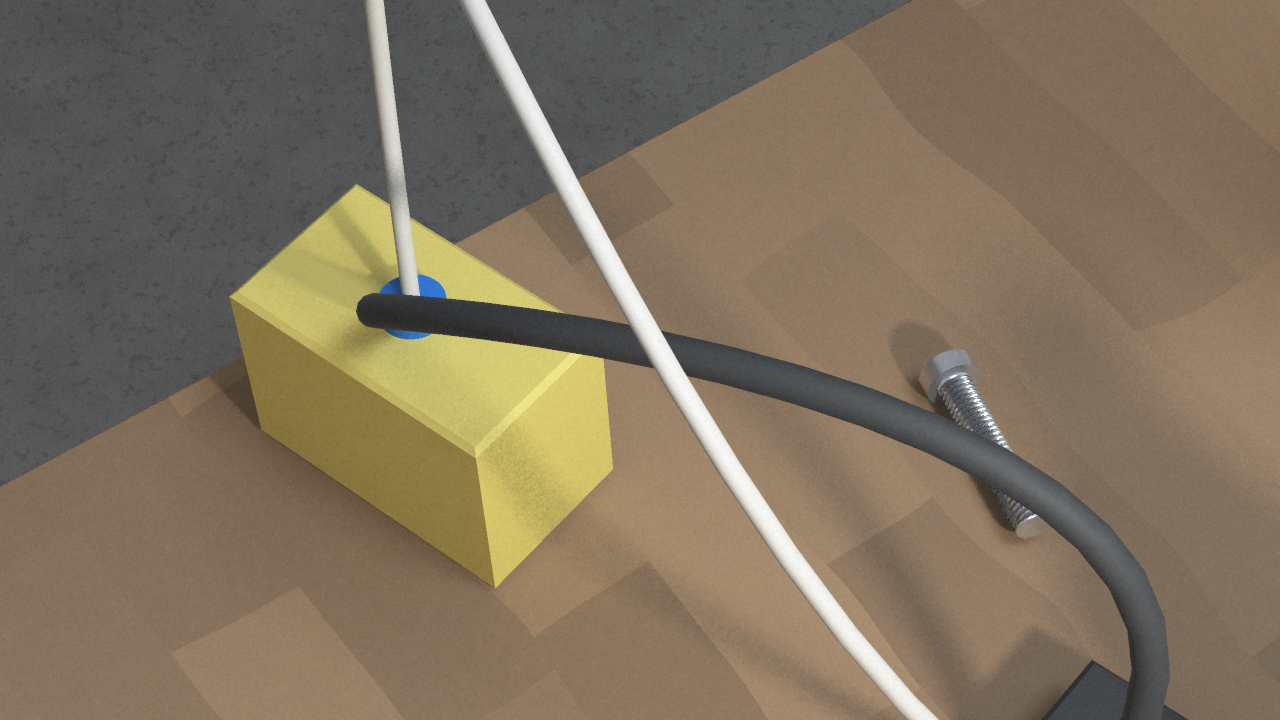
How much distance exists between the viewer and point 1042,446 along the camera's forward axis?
3.131 feet

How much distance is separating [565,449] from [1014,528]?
140 mm

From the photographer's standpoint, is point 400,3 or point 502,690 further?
point 400,3

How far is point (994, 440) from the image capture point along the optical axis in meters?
0.940

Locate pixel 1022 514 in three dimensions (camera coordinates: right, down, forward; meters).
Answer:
(0.117, 0.047, 0.922)

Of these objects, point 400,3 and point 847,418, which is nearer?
point 847,418

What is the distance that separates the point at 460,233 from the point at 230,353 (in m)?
0.189

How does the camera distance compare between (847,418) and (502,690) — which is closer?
(847,418)

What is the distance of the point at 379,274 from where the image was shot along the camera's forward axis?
91.6cm

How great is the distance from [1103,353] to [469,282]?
0.212m

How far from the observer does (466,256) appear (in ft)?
3.015

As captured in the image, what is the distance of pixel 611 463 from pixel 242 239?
1.269 meters

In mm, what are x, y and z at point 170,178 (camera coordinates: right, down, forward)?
(-345, -134, 2223)

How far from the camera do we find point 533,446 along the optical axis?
90.1 cm

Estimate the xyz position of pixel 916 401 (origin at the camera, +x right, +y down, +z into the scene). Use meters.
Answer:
(0.089, 0.013, 0.967)

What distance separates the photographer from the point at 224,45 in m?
2.303

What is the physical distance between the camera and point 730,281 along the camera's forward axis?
1.001 metres

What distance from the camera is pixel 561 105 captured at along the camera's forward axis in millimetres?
2250

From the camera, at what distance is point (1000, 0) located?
42.31 inches

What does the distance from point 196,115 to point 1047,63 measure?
1.297m

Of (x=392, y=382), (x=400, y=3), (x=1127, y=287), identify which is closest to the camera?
(x=392, y=382)

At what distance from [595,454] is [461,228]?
49.36 inches

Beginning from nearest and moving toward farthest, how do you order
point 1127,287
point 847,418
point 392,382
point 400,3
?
point 847,418
point 392,382
point 1127,287
point 400,3
